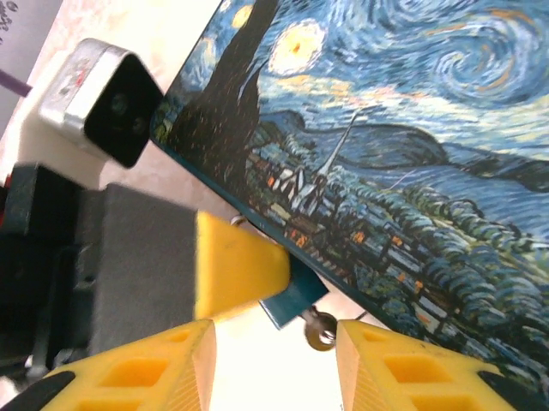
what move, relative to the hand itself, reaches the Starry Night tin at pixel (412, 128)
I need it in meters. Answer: right by 0.035 m / up by 0.053 m / forward by 0.018 m
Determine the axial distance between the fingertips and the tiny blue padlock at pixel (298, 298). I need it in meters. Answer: roughly 0.031 m
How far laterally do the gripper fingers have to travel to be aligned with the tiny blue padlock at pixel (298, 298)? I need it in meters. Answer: right by 0.008 m
